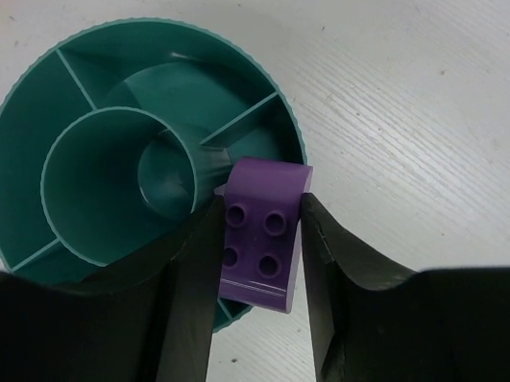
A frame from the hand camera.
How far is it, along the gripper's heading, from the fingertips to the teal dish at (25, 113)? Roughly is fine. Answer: The teal dish at (25, 113): 6 centimeters.
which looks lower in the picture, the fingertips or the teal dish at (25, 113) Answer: In the picture, the fingertips appear lower than the teal dish at (25, 113).
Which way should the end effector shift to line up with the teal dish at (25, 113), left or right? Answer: Left!
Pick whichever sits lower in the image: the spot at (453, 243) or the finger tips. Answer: In the image, the spot at (453, 243) appears lower than the finger tips.
